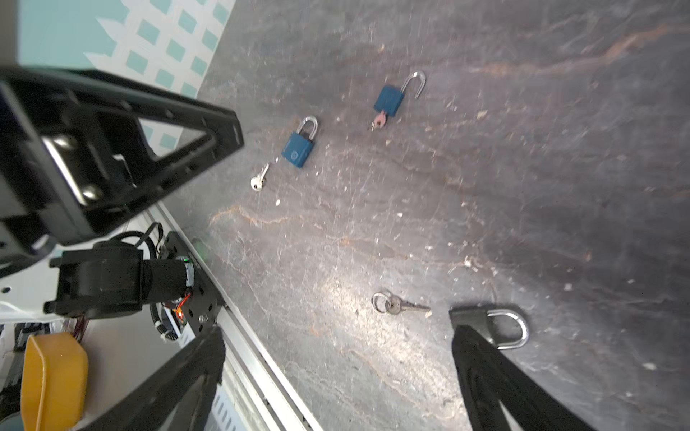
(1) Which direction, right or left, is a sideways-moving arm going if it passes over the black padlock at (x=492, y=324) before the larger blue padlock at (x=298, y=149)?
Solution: left
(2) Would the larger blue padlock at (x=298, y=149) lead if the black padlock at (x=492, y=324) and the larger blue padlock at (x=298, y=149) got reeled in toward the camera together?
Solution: no
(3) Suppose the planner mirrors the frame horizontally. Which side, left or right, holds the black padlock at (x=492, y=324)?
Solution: left
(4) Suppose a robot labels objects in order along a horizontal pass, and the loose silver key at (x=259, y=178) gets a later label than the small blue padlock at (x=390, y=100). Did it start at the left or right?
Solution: right
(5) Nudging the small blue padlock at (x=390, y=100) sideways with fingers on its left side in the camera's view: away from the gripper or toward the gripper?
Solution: away from the gripper
